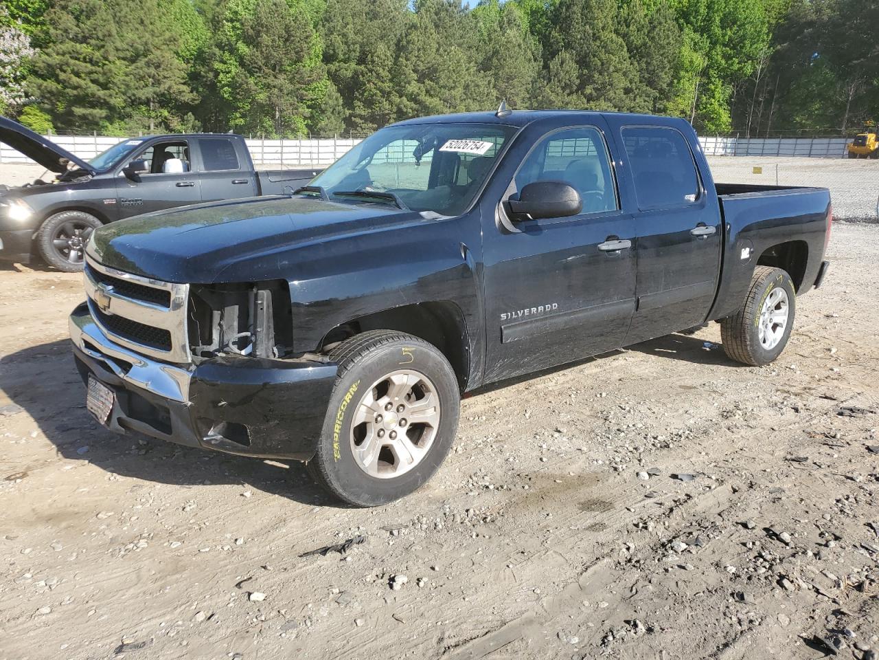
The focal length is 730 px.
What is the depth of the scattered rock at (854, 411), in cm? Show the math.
Edges: (836, 411), (875, 411)
Physical span ≈ 26.7 cm
Span in the image = 875 - 836 = 39 px
Depth = focal length · physical span / span in the image = 730 · 26.7 / 39 = 499.8 cm
